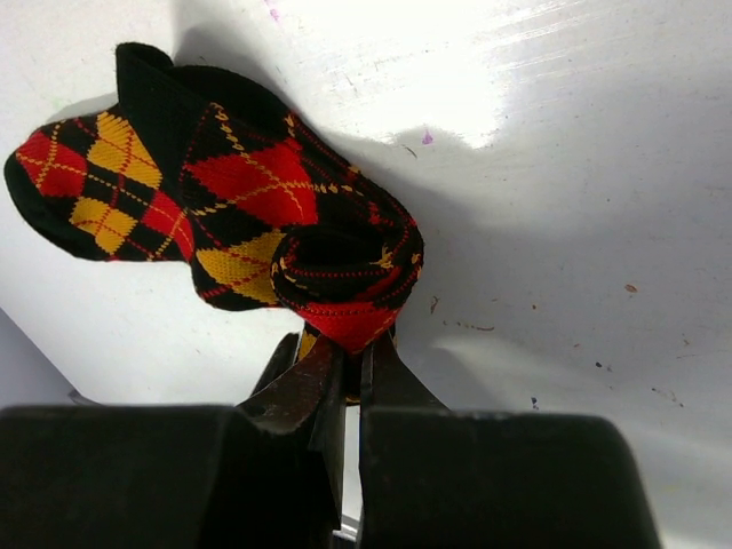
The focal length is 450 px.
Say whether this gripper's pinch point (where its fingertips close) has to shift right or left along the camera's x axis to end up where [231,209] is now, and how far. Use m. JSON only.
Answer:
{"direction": "left", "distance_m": 0.041}

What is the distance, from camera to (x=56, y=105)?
20.6 cm

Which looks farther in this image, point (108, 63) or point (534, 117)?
point (108, 63)

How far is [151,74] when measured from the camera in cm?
13.0

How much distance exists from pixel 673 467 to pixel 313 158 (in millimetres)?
154

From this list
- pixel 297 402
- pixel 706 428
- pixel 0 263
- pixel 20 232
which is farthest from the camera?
pixel 0 263

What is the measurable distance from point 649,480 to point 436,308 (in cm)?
9.7

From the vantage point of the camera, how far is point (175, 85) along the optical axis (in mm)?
130

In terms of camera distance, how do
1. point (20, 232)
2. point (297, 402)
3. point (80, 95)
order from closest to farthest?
point (297, 402) → point (80, 95) → point (20, 232)

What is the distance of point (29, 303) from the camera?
455 millimetres

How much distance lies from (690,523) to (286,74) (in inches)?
8.07

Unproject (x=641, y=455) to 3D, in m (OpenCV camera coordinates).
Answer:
(0.091, 0.063, 0.152)

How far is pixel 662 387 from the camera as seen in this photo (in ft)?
0.431

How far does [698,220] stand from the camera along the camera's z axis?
0.329 feet

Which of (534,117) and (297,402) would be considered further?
(534,117)

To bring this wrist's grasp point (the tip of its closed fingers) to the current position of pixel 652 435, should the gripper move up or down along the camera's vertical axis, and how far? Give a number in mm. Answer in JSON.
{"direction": "down", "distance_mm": 34}

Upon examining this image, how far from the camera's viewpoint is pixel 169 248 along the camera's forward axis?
212 millimetres

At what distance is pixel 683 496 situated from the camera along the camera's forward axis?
0.502ft

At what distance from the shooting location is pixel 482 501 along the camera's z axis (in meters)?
0.030

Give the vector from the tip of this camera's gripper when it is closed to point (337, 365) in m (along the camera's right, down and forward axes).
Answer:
(-0.003, 0.003, -0.045)

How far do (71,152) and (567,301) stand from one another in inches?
8.07

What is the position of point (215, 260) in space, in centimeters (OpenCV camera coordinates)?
(-5.7, -0.4, 16.0)

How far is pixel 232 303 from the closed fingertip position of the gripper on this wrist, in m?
0.056

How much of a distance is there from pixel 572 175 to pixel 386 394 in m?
0.070

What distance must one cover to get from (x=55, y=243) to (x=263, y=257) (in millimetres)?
151

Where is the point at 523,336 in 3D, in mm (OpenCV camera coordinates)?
(49, 21, 147)

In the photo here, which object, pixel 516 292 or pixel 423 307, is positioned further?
pixel 423 307
